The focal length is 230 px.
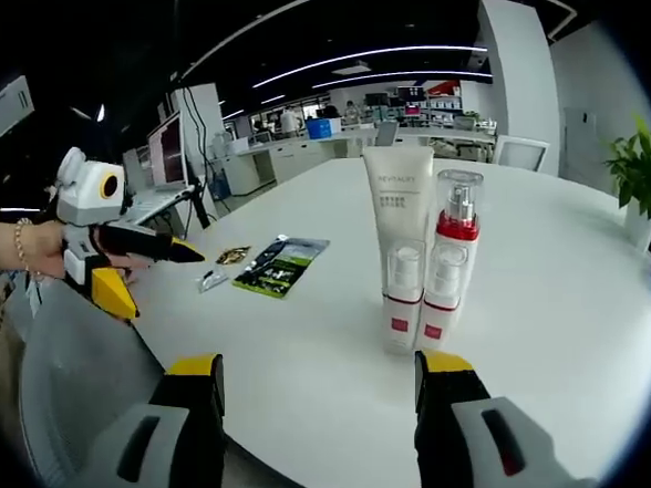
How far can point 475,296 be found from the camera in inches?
9.94

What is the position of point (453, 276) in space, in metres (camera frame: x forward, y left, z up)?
(0.145, -0.090, -0.022)

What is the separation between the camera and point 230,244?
0.51 meters

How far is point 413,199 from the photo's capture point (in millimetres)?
183

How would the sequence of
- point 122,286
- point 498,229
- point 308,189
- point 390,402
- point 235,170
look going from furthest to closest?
point 235,170, point 308,189, point 498,229, point 390,402, point 122,286

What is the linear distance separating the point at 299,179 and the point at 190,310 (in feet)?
2.35

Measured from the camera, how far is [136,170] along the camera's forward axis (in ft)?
11.71

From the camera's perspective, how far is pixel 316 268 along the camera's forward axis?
0.37 m

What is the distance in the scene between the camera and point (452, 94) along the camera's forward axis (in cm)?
394.6

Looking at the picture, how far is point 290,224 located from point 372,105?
17.325ft

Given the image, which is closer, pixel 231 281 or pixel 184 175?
pixel 231 281

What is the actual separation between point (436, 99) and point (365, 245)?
18.117 feet

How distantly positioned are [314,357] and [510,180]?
84.3 centimetres

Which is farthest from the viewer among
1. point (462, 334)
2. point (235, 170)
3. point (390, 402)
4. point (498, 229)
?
point (235, 170)

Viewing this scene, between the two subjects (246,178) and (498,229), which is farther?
(246,178)

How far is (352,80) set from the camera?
4.60 meters

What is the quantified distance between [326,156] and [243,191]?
165.3 cm

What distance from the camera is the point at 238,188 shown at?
3617mm

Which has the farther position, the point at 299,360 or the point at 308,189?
the point at 308,189

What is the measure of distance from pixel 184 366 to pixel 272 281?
28.2 cm

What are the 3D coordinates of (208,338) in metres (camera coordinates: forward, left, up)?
(0.267, 0.157, -0.126)

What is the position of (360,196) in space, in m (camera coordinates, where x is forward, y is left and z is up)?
(0.625, -0.096, 0.131)

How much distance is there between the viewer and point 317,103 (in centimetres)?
501.7
